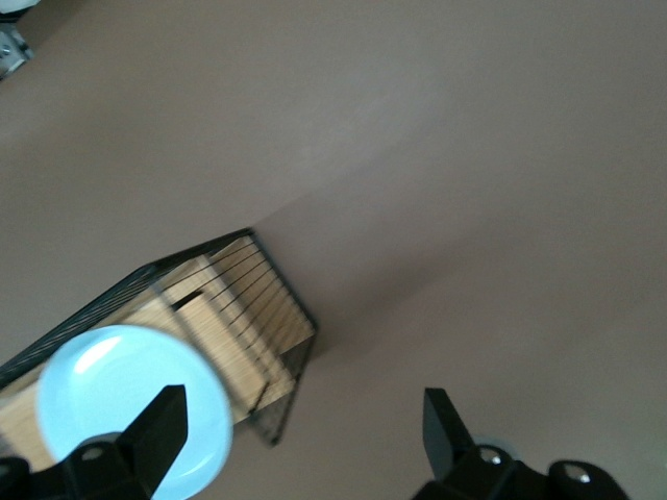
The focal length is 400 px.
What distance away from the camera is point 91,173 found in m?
0.517

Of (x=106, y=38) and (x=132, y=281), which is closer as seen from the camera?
(x=132, y=281)

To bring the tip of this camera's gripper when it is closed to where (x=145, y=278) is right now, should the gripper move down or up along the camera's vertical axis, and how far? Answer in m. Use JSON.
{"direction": "up", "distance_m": 0.040}

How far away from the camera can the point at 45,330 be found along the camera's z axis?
562 mm

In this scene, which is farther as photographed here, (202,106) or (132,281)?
(202,106)

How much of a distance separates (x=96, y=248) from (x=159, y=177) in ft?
0.438

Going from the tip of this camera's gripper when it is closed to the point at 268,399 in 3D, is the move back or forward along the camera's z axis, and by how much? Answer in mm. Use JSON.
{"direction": "forward", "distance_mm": 204}

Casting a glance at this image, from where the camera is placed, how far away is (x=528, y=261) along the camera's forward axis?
1.615ft

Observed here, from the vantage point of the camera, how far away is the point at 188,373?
0.355 meters

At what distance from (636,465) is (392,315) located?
0.380 meters

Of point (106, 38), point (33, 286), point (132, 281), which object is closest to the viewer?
point (132, 281)

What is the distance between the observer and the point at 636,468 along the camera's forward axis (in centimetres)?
52.8

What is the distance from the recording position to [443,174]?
48.3cm

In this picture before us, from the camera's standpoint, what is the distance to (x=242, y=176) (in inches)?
19.79

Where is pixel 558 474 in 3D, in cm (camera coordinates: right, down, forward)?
(5.4, 5.4, 9.7)

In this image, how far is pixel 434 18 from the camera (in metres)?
0.454

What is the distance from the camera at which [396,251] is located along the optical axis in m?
0.504

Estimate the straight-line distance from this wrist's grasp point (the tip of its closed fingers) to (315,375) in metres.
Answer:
0.393

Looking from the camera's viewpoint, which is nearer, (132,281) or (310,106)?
(132,281)

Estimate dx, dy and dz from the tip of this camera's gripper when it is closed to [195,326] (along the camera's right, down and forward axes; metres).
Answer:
(-0.120, 0.010, 0.209)

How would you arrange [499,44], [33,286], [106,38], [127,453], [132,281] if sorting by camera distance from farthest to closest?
[33,286] > [106,38] > [499,44] > [132,281] > [127,453]

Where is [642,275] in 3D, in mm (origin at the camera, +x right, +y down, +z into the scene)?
(371, 29, 484)

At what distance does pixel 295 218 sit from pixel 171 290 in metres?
0.188

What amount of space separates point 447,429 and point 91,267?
1.828 feet

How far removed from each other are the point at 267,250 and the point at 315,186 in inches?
4.00

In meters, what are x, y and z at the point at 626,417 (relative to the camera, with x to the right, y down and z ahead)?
(0.376, 0.214, 0.517)

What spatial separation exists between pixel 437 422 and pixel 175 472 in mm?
329
